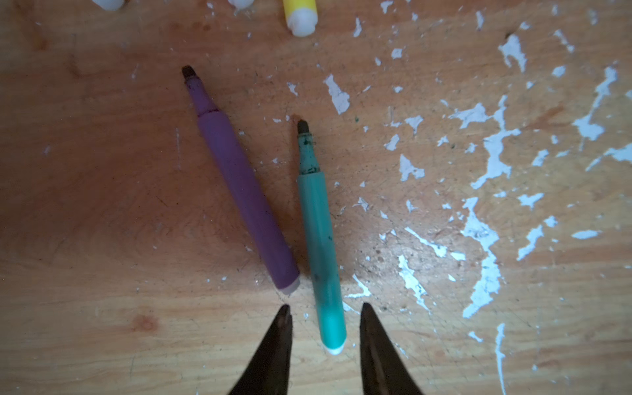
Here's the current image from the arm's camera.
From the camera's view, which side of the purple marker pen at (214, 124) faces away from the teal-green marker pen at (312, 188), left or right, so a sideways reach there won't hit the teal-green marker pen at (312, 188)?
left
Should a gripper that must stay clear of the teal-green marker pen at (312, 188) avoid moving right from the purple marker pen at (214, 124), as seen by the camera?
yes
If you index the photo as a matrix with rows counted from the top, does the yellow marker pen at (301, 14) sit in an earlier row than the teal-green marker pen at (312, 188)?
yes
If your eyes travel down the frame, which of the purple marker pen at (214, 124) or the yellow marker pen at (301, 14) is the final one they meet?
the purple marker pen
